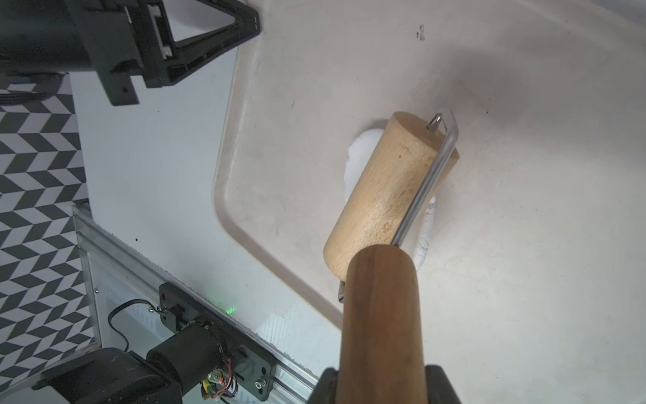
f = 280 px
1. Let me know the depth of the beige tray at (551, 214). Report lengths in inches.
Around 6.4 inches
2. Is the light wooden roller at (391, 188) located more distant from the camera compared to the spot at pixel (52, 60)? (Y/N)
N
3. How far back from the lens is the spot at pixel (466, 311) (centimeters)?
Around 20.6 centimeters
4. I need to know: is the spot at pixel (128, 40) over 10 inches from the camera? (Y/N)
N
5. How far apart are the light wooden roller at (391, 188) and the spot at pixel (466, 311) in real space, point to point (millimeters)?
Around 135 millimeters
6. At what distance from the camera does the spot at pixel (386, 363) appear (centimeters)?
Around 6.9 centimeters
